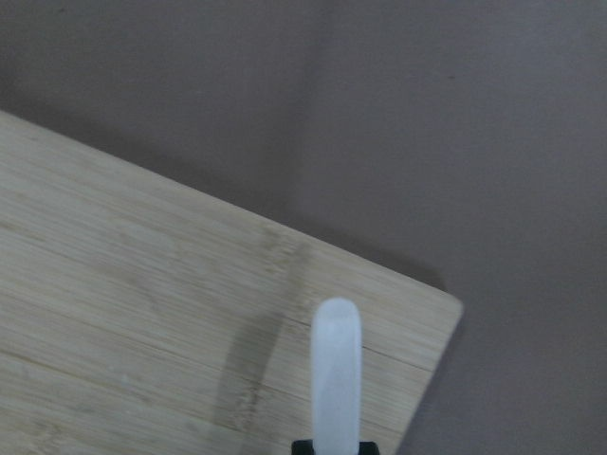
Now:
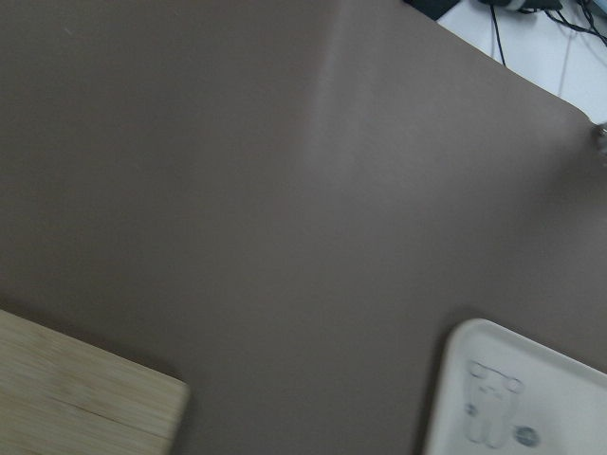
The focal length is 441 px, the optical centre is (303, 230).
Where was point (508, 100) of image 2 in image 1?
out of view
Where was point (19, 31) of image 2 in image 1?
out of view
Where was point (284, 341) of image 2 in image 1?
out of view
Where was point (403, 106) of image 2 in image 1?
out of view
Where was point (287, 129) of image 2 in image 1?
out of view
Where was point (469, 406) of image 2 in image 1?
out of view
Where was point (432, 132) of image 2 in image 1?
out of view
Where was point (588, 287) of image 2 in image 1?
out of view
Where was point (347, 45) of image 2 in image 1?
out of view
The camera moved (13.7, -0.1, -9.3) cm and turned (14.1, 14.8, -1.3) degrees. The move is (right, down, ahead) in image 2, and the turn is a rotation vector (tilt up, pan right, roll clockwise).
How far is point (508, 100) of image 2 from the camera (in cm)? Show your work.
Match in image 1: out of view, so can't triangulate
Depth ≈ 44.7 cm
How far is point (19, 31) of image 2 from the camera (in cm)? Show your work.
Match in image 1: out of view, so can't triangulate
Depth ≈ 29.7 cm
